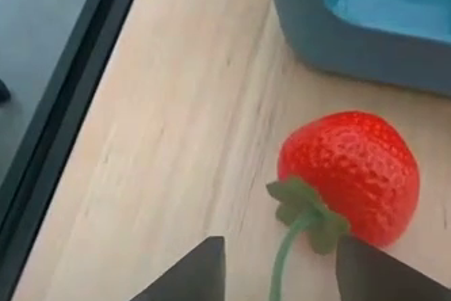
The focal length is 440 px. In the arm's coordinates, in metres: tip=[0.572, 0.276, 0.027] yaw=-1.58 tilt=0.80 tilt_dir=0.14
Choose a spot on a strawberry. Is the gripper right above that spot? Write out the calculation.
Strawberry: pixel (348, 182)
Spot straight below the gripper: (294, 274)
Error right in the picture ~ 0.016 m
Error up in the picture ~ 0.016 m
Picture right, in the arm's axes = (cos(yaw), sin(yaw)) = (cos(-1.58), sin(-1.58)) = (-0.009, -1.000)
Picture up, in the arm's axes = (-sin(yaw), cos(yaw)) = (1.000, -0.009)
Move = error right * picture right + error up * picture up = 0.016 * (-0.009, -1.000) + 0.016 * (1.000, -0.009) = (0.016, -0.016) m
Target = tip + move = (0.572, 0.276) + (0.016, -0.016) = (0.588, 0.260) m
Length of the move = sqrt(0.016**2 + (-0.016)**2) = 0.023 m
Lined up (within 0.02 m)? 0.023 >= 0.02, so no
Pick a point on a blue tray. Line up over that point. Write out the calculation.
Blue tray: pixel (411, 10)
Spot straight below the gripper: (294, 274)
Error right in the picture ~ 0.048 m
Error up in the picture ~ 0.097 m
Picture right, in the arm's axes = (cos(yaw), sin(yaw)) = (cos(-1.58), sin(-1.58)) = (-0.009, -1.000)
Picture up, in the arm's axes = (-sin(yaw), cos(yaw)) = (1.000, -0.009)
Move = error right * picture right + error up * picture up = 0.048 * (-0.009, -1.000) + 0.097 * (1.000, -0.009) = (0.097, -0.049) m
Target = tip + move = (0.572, 0.276) + (0.097, -0.049) = (0.669, 0.227) m
Length of the move = sqrt(0.097**2 + (-0.049)**2) = 0.109 m
Lined up to begin with (within 0.02 m)? 0.109 >= 0.02, so no
